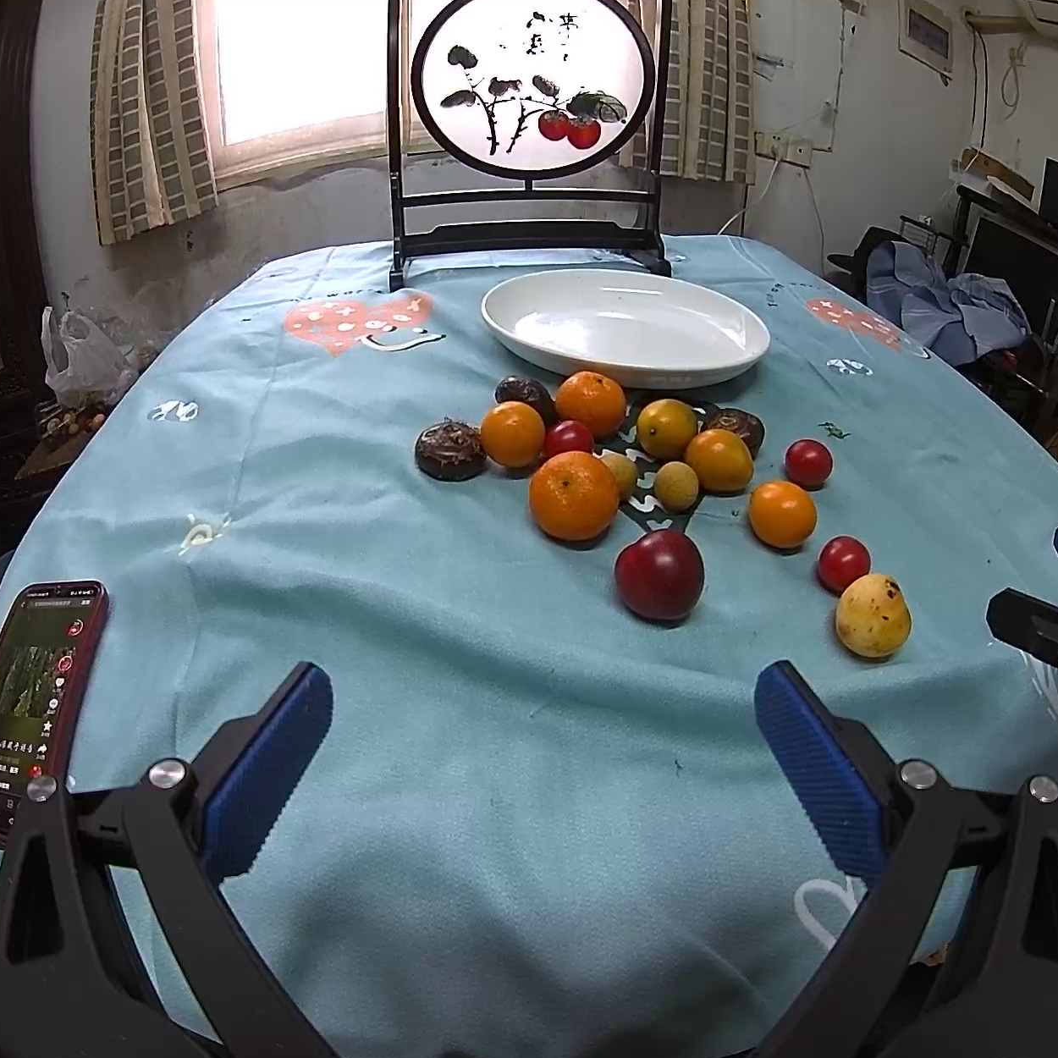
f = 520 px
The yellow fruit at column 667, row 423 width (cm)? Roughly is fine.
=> roughly 3 cm
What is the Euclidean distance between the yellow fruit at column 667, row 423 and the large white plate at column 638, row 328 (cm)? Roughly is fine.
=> I get 21 cm.
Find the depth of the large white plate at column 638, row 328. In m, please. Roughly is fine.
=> Maybe 0.47 m.
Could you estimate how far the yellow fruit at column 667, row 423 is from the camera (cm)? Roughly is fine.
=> The camera is 30 cm from the yellow fruit at column 667, row 423.
